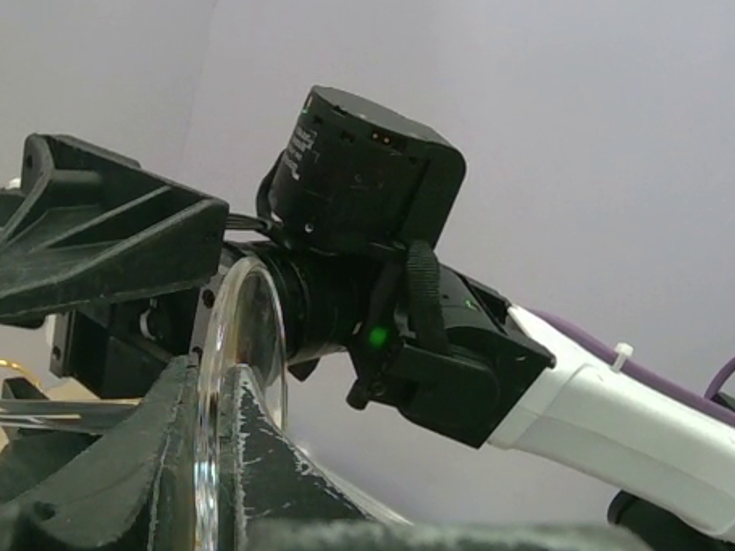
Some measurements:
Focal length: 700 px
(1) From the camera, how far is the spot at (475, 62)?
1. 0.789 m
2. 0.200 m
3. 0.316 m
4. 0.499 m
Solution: 1
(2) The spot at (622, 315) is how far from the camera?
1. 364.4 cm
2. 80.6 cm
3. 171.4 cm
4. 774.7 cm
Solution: 2
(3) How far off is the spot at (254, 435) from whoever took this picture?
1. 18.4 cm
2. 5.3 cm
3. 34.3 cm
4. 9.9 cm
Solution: 4
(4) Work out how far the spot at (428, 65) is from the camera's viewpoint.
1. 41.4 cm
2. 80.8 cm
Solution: 2
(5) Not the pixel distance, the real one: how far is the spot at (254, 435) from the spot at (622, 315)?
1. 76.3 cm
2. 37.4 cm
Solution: 1
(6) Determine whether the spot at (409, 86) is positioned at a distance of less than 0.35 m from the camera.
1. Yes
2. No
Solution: 2
